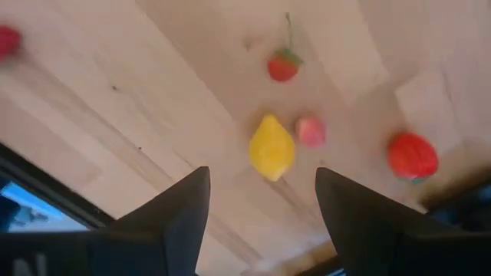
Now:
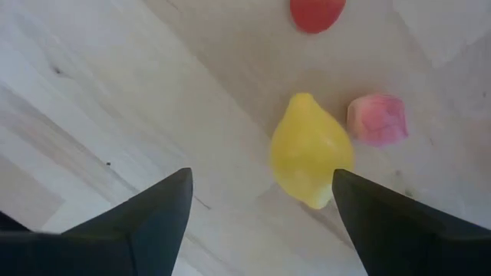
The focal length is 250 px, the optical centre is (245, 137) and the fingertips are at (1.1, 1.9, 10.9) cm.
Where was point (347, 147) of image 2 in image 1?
[292, 148]
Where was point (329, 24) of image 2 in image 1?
[289, 78]
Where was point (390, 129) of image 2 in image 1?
[317, 139]
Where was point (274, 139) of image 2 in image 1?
[252, 140]
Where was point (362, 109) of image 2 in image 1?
[303, 126]
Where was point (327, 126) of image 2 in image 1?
[283, 136]
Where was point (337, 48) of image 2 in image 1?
[292, 90]
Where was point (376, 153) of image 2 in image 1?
[310, 149]
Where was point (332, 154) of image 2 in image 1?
[285, 151]
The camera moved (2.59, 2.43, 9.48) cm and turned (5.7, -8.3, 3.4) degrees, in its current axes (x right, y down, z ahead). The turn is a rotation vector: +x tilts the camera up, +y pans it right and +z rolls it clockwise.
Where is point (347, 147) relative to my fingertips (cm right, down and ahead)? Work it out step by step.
Same point in image 1: (292, 148)
Lens distortion: small
Without the rotation = (292, 148) rotated by (-5.7, 8.3, -3.4) degrees = (333, 170)
Disparity in y = 170 − 147 = 23 px
Pixels from centre = 170 − 137 = 33 px
Depth = (focal length × move down − pixels from centre × move ahead) / disparity = (250 × 2.43 − 33 × 9.48) / 23 = (607.5 − 312.84) / 23 = 294.66 / 23 = 12.8 cm
Right of the camera = (x − centre x) × depth / focal length = (347 − 245) × 12.8 / 250 = 5.2 cm
Down from the camera = (y − centre y) × depth / focal length = (147 − 137) × 12.8 / 250 = 0.5 cm
Offset = (right, down, depth) − fingertips = (5.2, 0.5, 12.8) − (1.1, 1.9, 10.9) = (4.1, -1.4, 1.9) cm
If I closed now, would that point be between the fingertips? no
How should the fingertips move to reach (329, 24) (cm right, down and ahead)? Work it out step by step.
Same point in image 1: (289, 78)
Lens distortion: small
Without the rotation = (289, 78) rotated by (-5.7, 8.3, -3.4) degrees = (323, 99)
Disparity in y = 99 − 24 = 75 px
Pixels from centre = 99 − 137 = -38 px
Depth = (focal length × move down − pixels from centre × move ahead) / disparity = (250 × 2.43 − (-38) × 9.48) / 75 = (607.5 − (-360.24)) / 75 = 967.74 / 75 = 12.9 cm
Right of the camera = (x − centre x) × depth / focal length = (329 − 245) × 12.9 / 250 = 4.3 cm
Down from the camera = (y − centre y) × depth / focal length = (24 − 137) × 12.9 / 250 = -5.8 cm
Offset = (right, down, depth) − fingertips = (4.3, -5.8, 12.9) − (1.1, 1.9, 10.9) = (3.2, -7.7, 2.0) cm
If I closed now, would that point be between the fingertips? no
